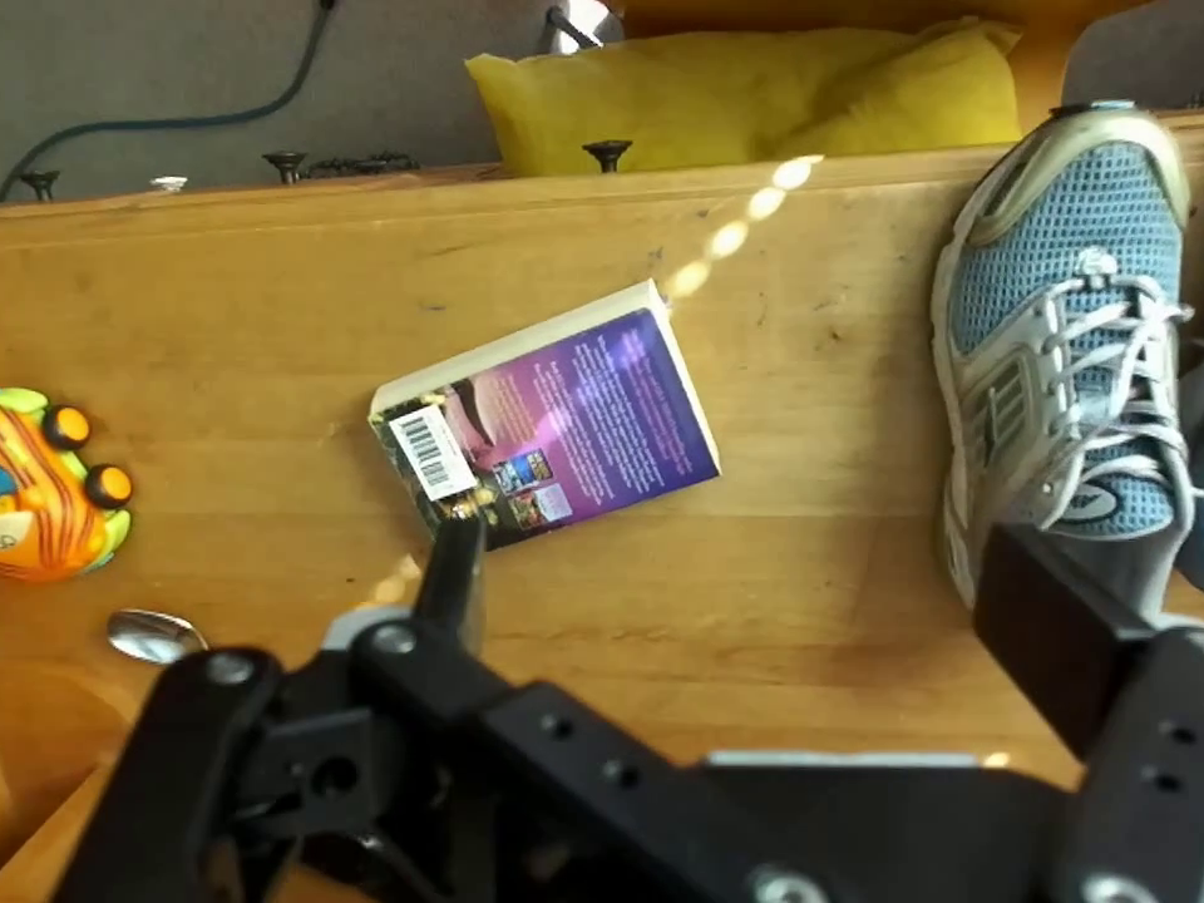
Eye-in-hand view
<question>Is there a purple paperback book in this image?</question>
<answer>Yes.</answer>
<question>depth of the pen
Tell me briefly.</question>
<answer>No pen in view, so I can't say.</answer>
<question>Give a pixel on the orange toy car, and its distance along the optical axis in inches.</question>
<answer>26,484, 21.2 in</answer>
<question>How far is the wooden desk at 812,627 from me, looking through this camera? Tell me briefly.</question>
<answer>Looks like 21.6 in.</answer>
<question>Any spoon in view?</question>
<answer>Yes.</answer>
